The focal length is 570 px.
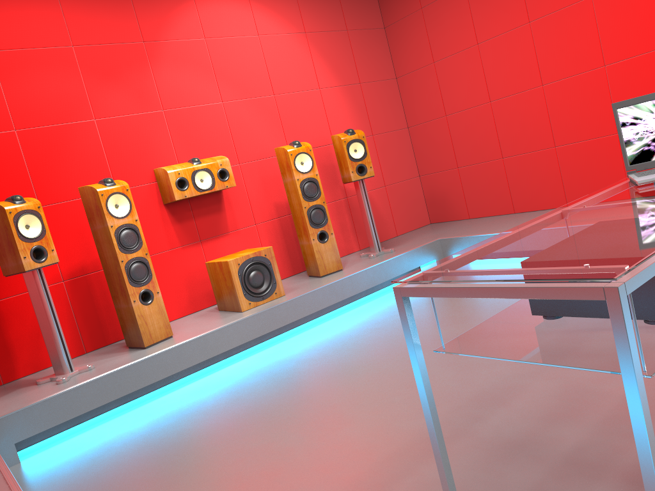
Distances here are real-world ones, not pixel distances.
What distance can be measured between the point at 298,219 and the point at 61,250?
167cm

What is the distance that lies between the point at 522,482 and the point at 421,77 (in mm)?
4441

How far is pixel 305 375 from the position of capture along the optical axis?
117 inches

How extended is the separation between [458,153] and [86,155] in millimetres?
3237

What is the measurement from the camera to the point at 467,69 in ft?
16.4

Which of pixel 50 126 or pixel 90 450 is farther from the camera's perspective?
pixel 50 126

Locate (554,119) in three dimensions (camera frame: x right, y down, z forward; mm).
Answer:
(1808, -1002, 4523)

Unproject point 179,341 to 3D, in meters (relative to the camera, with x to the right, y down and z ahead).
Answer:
(-0.89, 0.58, 3.39)

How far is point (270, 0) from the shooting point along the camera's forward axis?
15.7 feet

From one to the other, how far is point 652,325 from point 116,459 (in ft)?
7.31

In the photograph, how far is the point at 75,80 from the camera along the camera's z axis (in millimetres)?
3812

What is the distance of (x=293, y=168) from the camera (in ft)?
13.8

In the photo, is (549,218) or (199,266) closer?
(549,218)

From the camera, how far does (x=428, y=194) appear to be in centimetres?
574

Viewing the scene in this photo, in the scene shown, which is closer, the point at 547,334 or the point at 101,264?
the point at 547,334

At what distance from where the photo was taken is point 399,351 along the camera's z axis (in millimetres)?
2976

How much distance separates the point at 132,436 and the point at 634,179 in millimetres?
2445

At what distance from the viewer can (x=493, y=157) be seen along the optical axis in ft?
16.5

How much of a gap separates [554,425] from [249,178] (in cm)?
324

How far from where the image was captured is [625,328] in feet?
3.18

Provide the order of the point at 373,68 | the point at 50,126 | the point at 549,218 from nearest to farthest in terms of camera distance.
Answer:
the point at 549,218, the point at 50,126, the point at 373,68

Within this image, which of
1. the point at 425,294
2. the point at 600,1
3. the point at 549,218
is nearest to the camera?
the point at 425,294

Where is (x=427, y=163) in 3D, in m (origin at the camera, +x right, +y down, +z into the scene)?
(1.00, -0.81, 5.64)
